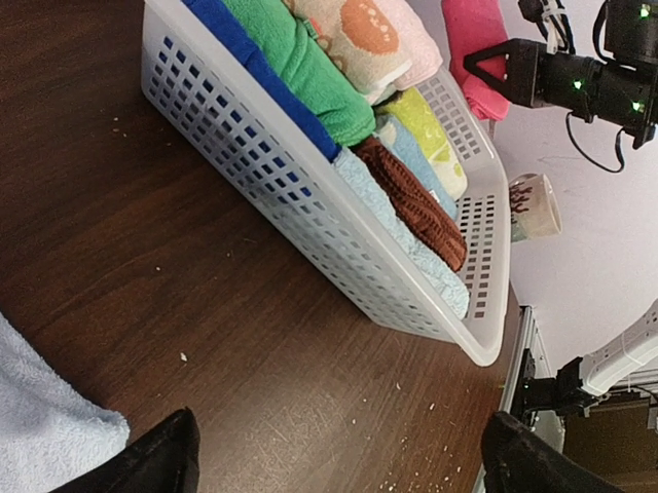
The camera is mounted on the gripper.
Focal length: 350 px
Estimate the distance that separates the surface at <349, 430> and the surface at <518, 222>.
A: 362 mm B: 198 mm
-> A
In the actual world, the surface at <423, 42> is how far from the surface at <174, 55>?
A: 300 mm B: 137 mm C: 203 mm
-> C
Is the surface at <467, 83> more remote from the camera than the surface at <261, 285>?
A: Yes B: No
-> A
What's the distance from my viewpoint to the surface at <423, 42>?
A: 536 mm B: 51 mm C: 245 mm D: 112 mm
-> C
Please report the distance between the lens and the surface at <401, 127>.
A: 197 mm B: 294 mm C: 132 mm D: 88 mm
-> B
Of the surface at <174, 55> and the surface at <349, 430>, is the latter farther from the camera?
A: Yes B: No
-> A
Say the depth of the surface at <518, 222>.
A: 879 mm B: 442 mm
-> B
